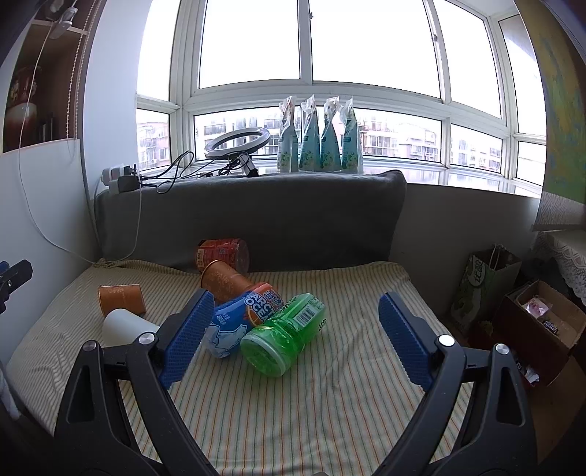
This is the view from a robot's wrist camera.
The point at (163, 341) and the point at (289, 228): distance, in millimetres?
425 mm
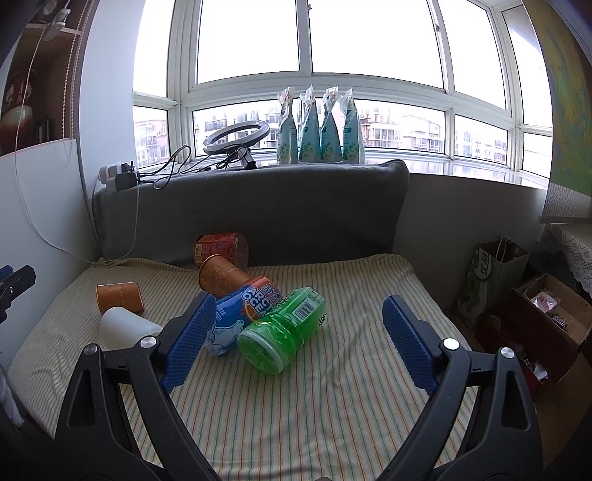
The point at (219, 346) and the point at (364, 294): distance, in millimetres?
241 mm
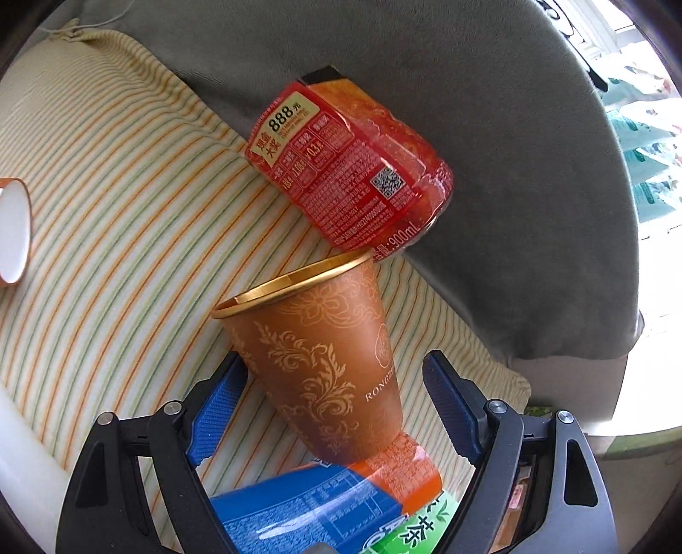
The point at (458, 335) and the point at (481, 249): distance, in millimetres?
77 mm
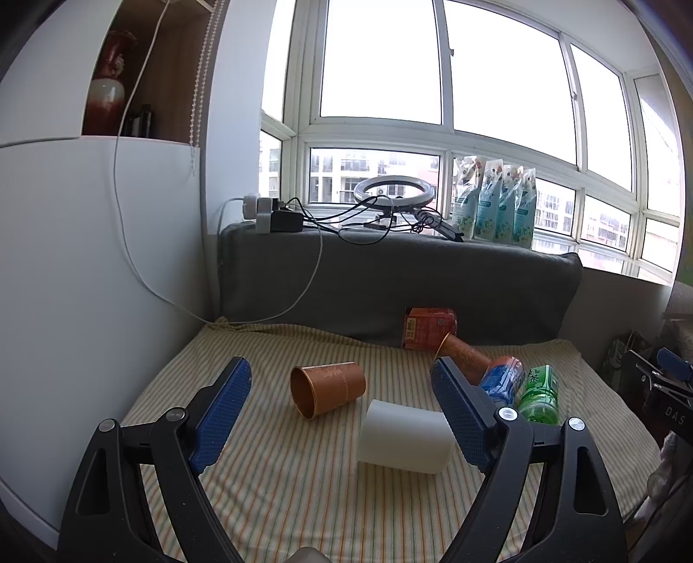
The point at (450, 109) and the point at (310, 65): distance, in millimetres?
719 mm
